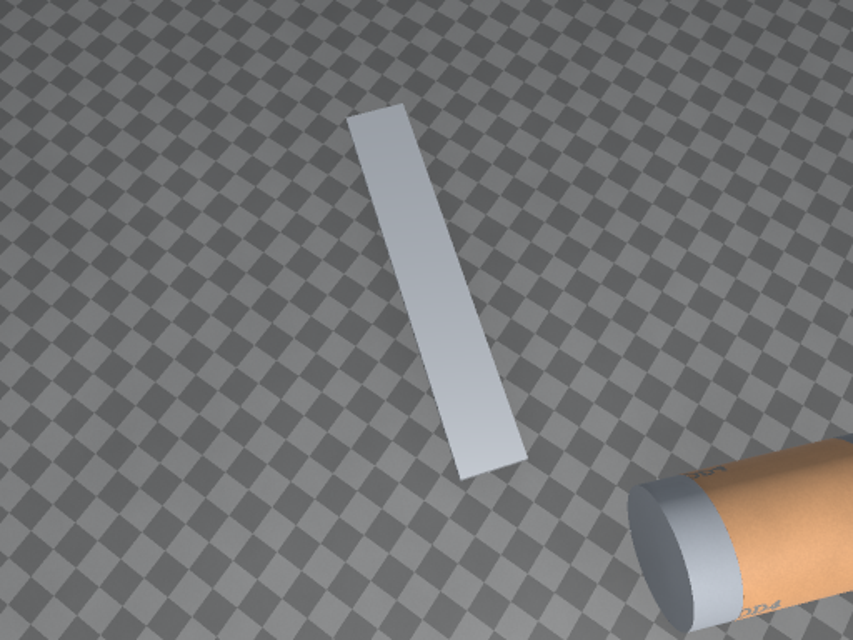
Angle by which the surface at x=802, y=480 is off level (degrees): 33
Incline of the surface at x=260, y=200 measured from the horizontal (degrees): 0
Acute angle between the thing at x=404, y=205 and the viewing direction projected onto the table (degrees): 17
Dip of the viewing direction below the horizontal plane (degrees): 71
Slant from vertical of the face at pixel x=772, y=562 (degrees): 71
